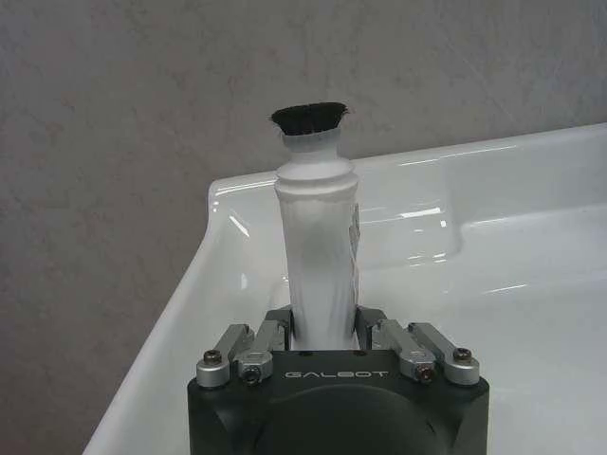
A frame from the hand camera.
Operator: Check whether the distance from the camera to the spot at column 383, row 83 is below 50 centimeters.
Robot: Yes
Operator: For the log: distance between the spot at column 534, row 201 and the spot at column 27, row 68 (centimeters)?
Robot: Roughly 46.1 centimeters in a straight line.
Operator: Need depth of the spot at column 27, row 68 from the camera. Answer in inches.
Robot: It's 12.7 inches away.
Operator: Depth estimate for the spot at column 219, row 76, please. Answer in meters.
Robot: About 0.319 meters.
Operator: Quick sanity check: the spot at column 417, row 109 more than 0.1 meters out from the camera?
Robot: Yes
